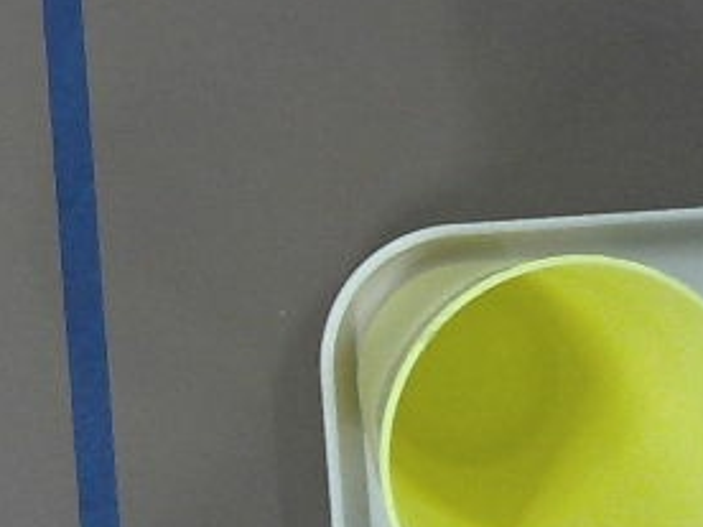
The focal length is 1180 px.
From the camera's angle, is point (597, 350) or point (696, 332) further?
point (597, 350)

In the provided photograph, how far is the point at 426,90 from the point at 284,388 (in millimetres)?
85

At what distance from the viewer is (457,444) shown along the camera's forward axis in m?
0.31

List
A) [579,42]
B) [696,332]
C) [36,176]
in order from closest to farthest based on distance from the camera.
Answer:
[696,332], [36,176], [579,42]

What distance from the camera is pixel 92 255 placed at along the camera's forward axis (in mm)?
297

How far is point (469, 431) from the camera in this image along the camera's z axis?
1.031 ft

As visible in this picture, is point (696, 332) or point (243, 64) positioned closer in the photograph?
point (696, 332)

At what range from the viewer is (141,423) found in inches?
11.93

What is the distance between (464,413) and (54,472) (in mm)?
106

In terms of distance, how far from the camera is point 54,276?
11.65 inches

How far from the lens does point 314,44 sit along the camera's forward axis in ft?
0.99

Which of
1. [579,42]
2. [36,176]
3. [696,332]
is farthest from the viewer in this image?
[579,42]

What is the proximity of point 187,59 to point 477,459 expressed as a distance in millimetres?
127

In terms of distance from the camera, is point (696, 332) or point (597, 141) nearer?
point (696, 332)

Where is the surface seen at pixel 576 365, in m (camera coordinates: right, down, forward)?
(0.056, 0.025, 0.307)

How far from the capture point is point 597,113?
1.038ft

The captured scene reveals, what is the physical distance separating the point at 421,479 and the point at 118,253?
95 millimetres

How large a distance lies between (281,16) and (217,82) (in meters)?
0.02

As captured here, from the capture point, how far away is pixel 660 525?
0.27 metres

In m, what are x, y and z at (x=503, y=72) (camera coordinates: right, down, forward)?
(0.039, -0.050, 0.311)

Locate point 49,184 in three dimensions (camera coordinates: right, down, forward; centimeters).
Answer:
(-7.6, -2.0, 29.4)

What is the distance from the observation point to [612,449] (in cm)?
29.1
